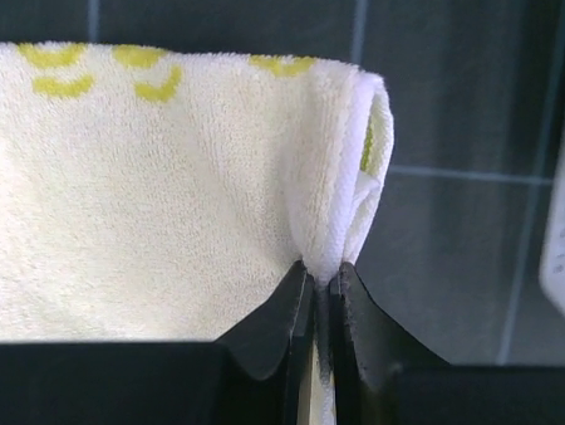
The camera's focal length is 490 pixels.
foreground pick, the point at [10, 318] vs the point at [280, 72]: The point at [280, 72]
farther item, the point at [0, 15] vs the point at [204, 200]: The point at [0, 15]
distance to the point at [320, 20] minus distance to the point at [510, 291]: -5 centimetres
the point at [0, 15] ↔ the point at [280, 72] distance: 12 centimetres
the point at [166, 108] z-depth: 15 centimetres
